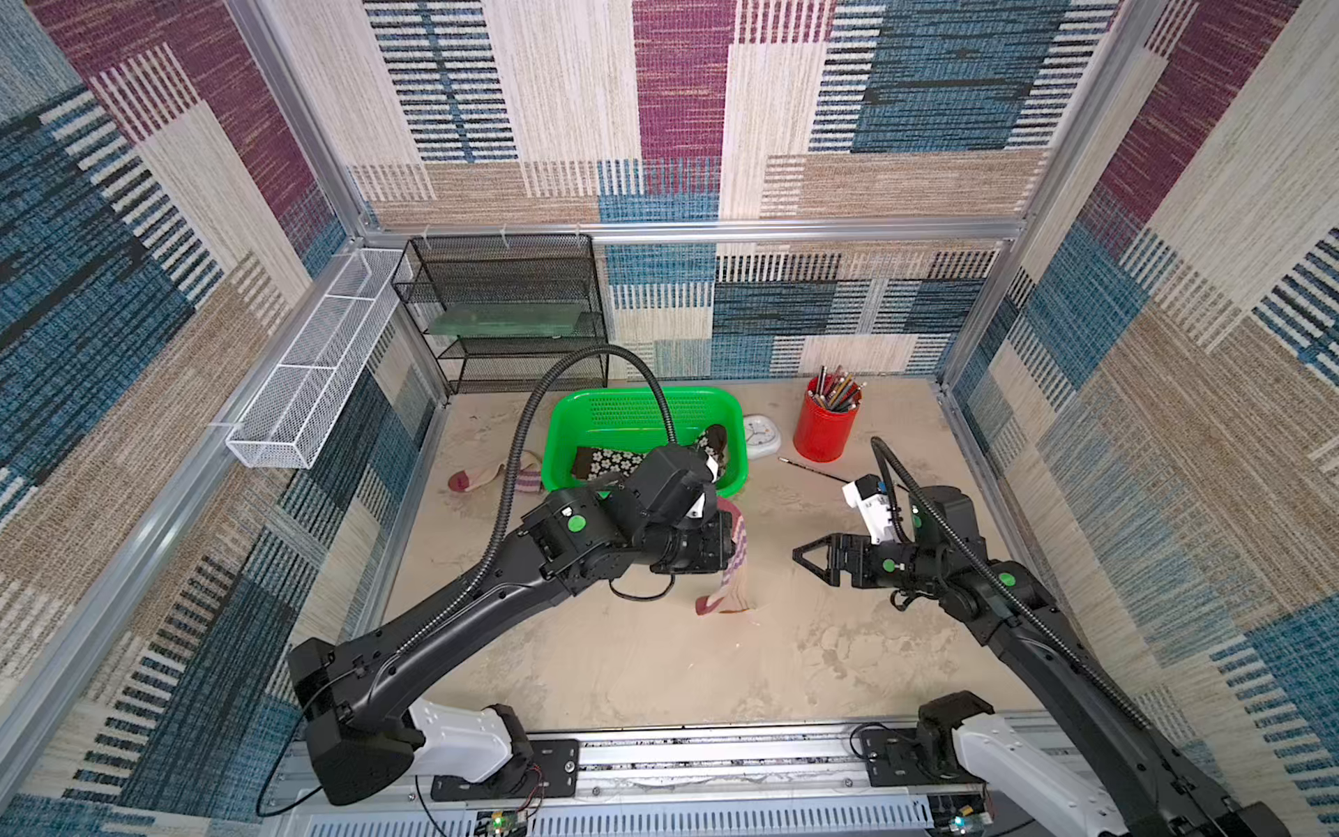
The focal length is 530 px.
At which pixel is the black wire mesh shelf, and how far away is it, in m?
(499, 313), 1.081 m
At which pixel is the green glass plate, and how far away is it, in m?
(448, 319), 1.028 m
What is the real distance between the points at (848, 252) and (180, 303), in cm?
101.3
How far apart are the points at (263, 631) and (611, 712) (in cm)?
49.8
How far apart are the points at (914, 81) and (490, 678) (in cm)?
111.3
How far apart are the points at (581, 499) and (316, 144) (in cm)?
77.1
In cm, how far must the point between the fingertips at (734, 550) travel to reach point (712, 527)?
10.6
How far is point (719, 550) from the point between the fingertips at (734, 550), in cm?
10.8
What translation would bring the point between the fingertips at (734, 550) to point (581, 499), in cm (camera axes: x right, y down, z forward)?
-15.7, -8.9, -19.7
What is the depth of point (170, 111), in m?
0.600
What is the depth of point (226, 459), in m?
0.633
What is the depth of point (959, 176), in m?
0.907
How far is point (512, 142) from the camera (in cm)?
84.3
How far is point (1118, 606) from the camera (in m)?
0.806
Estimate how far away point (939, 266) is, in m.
1.055
